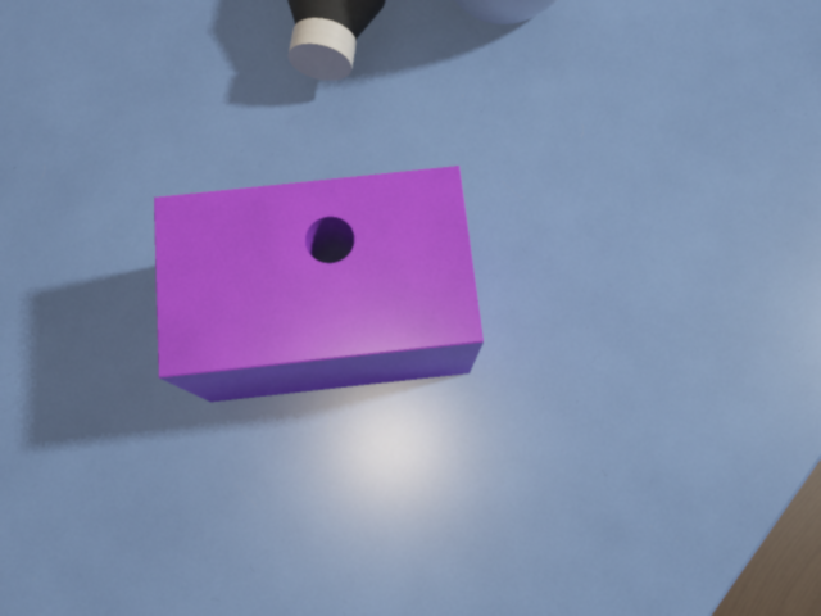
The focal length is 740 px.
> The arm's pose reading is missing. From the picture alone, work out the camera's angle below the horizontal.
76 degrees.
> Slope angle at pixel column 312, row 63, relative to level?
90 degrees.
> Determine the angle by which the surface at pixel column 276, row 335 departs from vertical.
90 degrees.
